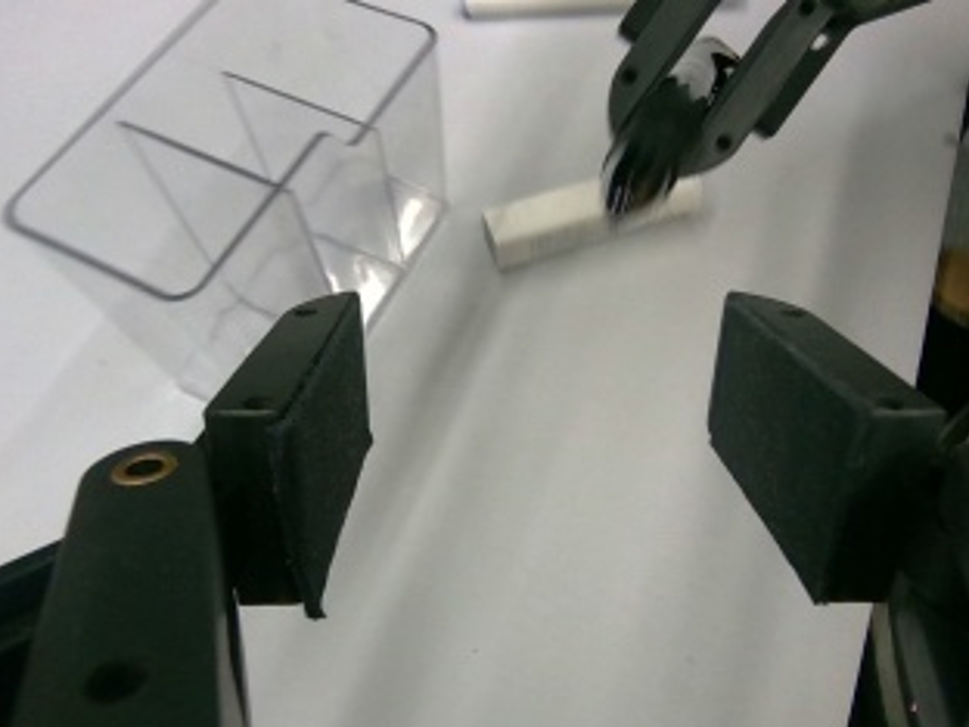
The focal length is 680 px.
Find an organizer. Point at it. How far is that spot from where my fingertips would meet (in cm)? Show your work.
Where the fingertips would meet: pixel (523, 343), depth ≈ 10.8 cm
Organizer: pixel (234, 197), depth ≈ 20.0 cm
Ahead = object depth - fingertip depth = 20.0 - 10.8 = 9.2 cm
Right of the fingertips ≈ -8.2 cm
Down from the fingertips ≈ -4.8 cm
Straight-line distance = √(ahead² + right² + down²) = √(9.2² + (-8.2)² + (-4.8)²) = 13.2 cm
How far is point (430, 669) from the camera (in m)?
0.220
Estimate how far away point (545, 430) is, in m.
0.254
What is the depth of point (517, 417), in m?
0.257
